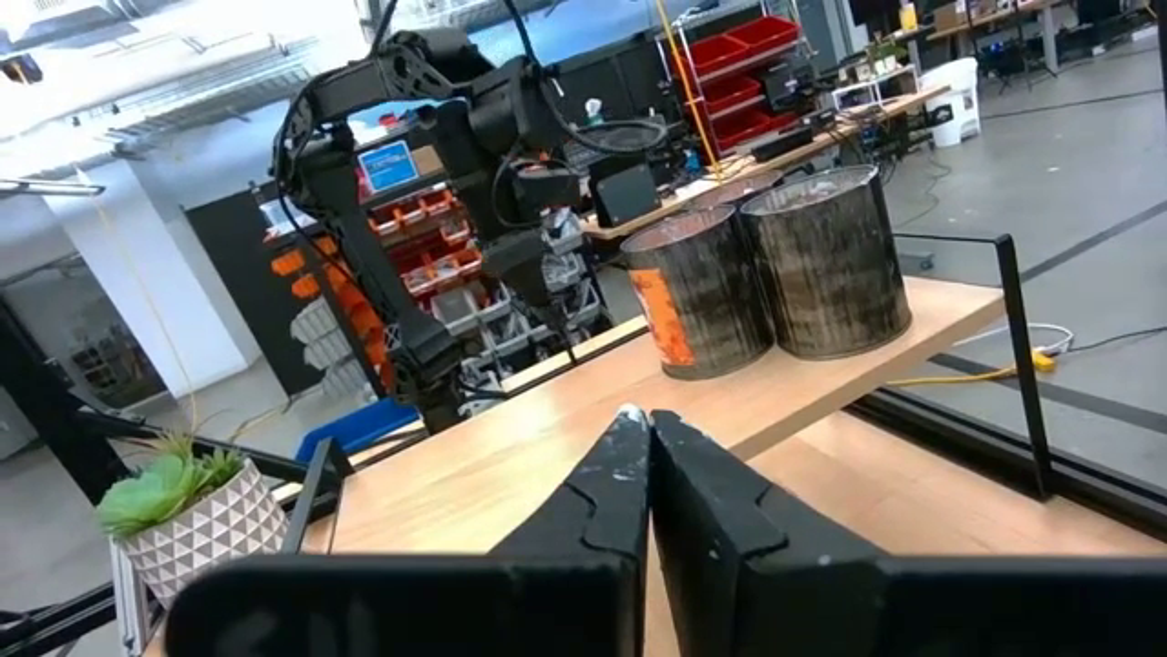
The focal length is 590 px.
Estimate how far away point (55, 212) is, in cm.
408.4
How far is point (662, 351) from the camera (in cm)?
37.7
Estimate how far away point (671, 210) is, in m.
2.302
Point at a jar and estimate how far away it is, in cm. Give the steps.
Pixel: (766, 269)
Edges: (763, 284), (894, 247)
Size in pixels = √((894 − 763)² + (284 − 247)²) = 136 px
True size ≈ 7.0 cm
Depth = focal length × true size ÷ size in pixels = 590 × 7.0 ÷ 136 = 30.4 cm
